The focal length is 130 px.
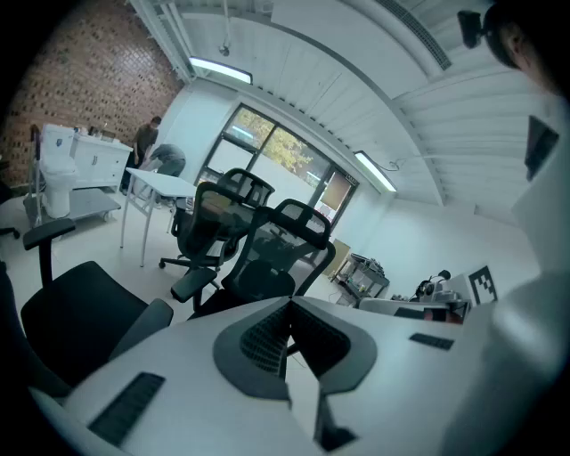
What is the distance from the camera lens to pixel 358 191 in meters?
3.243

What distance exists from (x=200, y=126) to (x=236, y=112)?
83.3 centimetres

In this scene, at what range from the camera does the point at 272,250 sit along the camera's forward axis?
2.351 feet

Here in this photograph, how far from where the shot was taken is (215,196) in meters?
0.614

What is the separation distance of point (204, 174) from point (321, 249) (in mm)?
2947

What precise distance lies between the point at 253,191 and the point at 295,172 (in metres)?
2.580

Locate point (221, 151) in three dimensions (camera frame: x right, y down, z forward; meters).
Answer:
(-1.422, -1.656, 2.462)

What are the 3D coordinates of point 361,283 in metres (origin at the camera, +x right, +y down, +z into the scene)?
(1.592, 1.184, 2.649)

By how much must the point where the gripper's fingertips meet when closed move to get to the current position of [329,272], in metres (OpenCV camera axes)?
(1.034, 1.012, 3.132)

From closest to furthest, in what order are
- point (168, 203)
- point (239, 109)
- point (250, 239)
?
point (250, 239) → point (168, 203) → point (239, 109)

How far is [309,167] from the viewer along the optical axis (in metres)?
2.998

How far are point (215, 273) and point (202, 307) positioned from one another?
0.196 meters

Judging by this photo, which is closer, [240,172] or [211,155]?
[240,172]

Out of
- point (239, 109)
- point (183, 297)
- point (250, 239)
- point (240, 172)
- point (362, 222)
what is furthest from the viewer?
point (362, 222)

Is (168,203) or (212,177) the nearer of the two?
(168,203)

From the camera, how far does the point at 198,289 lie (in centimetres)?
43.6

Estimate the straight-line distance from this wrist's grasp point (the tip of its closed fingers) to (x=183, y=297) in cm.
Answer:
48.1

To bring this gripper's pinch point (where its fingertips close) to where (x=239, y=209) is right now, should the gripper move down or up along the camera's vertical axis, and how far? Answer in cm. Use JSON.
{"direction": "up", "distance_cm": 16.4}

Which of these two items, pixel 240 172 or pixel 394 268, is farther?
pixel 394 268

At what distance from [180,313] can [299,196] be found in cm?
295.4

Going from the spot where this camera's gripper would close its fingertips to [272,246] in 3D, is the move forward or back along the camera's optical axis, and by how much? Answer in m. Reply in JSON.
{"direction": "forward", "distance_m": 0.606}

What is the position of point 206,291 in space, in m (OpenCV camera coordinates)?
(-0.801, 0.603, 1.132)

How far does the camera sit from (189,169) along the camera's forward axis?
2.203 meters

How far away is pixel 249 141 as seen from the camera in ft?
8.349

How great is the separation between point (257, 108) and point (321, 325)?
3568 millimetres

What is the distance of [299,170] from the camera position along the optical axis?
2967 mm

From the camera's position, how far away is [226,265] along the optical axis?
1.634 metres
